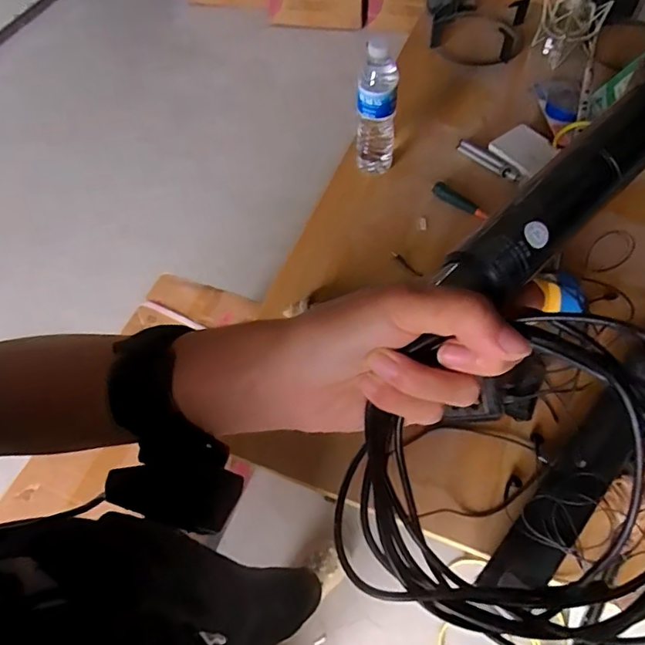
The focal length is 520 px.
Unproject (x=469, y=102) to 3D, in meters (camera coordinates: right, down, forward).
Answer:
(0.295, -0.441, 1.042)

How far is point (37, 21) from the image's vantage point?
2.328 m

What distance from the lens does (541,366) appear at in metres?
0.672

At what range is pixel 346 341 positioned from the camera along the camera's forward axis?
0.209m

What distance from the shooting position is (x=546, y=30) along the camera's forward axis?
1.010 metres

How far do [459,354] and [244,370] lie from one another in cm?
9.4

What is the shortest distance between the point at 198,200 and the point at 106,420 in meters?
2.052

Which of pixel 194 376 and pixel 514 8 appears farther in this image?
pixel 514 8

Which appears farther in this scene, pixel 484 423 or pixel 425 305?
pixel 484 423

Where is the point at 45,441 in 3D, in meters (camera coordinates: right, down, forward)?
(-0.154, 0.066, 0.288)

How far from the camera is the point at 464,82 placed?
3.486 ft

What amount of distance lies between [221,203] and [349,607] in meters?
1.591

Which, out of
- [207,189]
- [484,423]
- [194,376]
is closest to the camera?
[194,376]

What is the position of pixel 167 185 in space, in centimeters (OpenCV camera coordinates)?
(-63.6, -56.0, 212.1)

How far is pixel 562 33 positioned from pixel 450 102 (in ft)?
0.766

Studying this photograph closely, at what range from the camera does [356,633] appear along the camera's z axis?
1.184 m

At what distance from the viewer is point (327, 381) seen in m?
0.218

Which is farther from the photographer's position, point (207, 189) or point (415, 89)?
point (207, 189)

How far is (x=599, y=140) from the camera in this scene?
0.253m

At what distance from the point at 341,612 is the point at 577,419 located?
2.641 ft

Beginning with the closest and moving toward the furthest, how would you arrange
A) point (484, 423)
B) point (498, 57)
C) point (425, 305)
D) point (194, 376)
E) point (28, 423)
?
point (425, 305), point (194, 376), point (28, 423), point (484, 423), point (498, 57)

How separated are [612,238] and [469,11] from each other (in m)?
0.714

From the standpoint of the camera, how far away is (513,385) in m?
0.656
